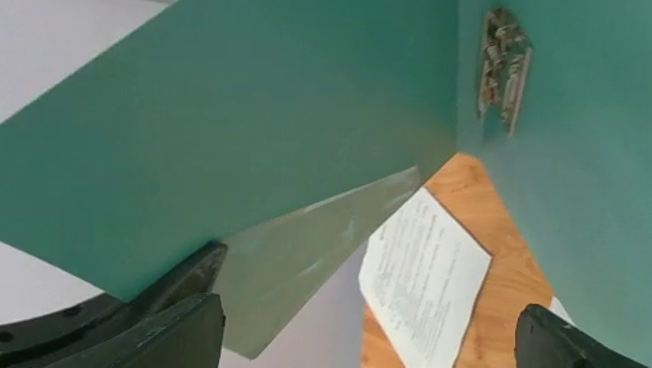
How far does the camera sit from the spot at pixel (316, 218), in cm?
38.3 centimeters
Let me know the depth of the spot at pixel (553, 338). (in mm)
106 millimeters
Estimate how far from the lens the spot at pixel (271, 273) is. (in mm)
394 millimeters
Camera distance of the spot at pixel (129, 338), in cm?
11.6 centimeters
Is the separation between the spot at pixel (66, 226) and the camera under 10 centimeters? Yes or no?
no
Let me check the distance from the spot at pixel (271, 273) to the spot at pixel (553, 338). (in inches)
11.8 inches
